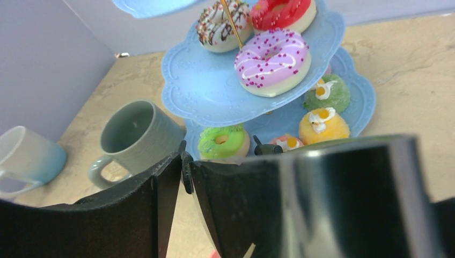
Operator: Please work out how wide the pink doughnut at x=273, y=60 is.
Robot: I'd put it at 6.5cm.
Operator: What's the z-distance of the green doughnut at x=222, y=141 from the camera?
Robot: Looks like 29.3cm.
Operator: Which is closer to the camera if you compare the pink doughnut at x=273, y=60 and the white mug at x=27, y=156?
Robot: Should be the pink doughnut.
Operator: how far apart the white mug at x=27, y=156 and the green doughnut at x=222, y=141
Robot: It's about 36.2cm.
